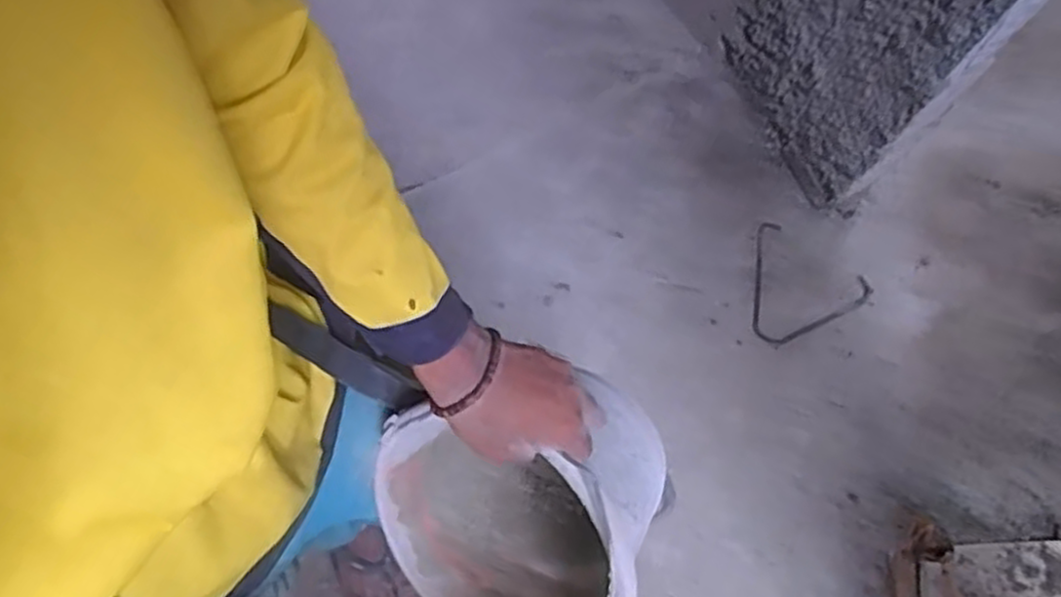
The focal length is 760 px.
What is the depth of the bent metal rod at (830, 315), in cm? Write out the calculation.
Edges: (776, 223), (776, 346)
Physical size ≈ 23.0 cm
Size in the image = 346 - 223 = 123 px
Depth = focal length · physical size / size in the image = 760 · 23.0 / 123 = 142.1 cm
